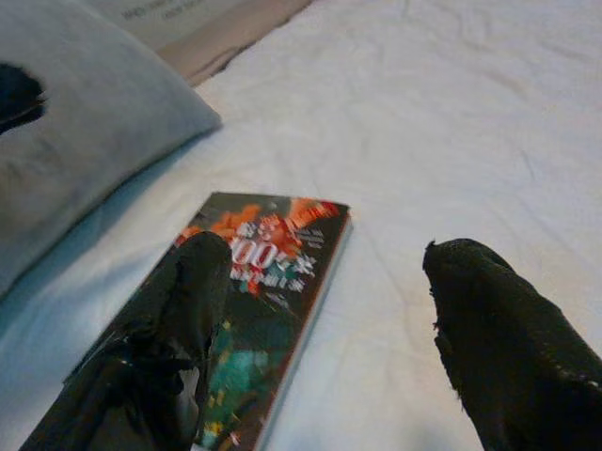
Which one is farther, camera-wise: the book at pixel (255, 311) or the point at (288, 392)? book at pixel (255, 311)
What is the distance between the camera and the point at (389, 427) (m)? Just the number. 0.204
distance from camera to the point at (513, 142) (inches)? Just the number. 15.0
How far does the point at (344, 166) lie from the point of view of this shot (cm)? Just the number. 39.1
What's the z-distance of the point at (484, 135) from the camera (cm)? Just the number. 39.7
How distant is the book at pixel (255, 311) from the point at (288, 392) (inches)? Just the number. 2.3
